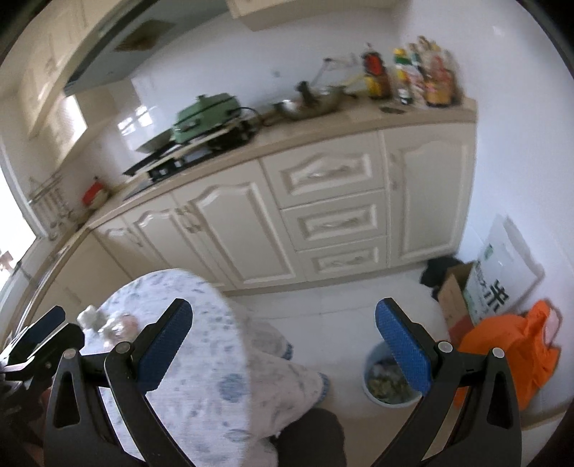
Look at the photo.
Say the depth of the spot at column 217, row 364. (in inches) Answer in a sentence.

The estimated depth of the spot at column 217, row 364 from the camera is 10.1 in.

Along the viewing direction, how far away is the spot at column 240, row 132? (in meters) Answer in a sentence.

The estimated depth of the spot at column 240, row 132 from the camera is 0.929 m.

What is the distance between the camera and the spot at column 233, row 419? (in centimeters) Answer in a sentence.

The estimated depth of the spot at column 233, row 419 from the camera is 19.0 cm.

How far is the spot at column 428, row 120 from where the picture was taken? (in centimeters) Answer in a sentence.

From where the picture was taken, the spot at column 428, row 120 is about 53.4 cm away.

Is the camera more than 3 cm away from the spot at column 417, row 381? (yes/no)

Yes

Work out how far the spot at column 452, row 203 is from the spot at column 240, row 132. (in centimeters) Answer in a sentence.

A straight line from the spot at column 452, row 203 to the spot at column 240, row 132 would be 99.0 cm long.

